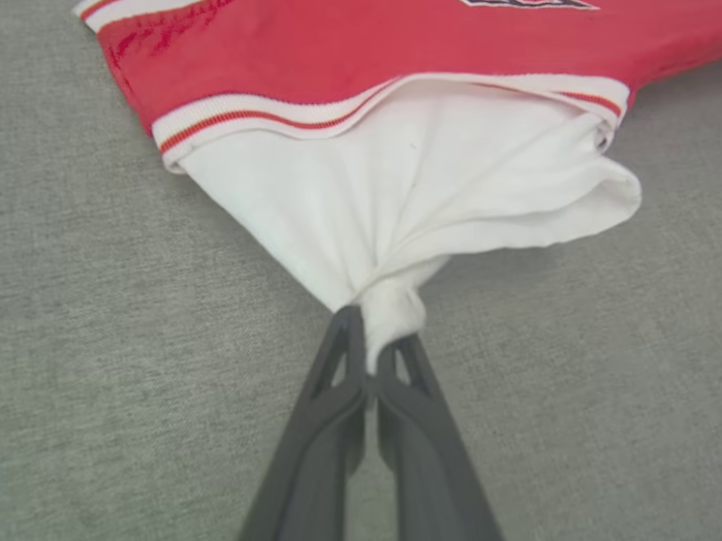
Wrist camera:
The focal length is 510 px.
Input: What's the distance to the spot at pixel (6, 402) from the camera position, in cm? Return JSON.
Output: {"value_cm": 14.3}
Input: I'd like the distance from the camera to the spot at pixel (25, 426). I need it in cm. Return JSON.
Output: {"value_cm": 14.1}
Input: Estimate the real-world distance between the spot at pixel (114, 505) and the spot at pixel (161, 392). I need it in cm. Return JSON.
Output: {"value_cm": 3.1}
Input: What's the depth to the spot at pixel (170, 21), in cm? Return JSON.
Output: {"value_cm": 20.4}
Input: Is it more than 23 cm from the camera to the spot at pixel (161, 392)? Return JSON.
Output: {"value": false}
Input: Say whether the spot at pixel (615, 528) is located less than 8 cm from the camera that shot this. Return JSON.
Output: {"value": false}
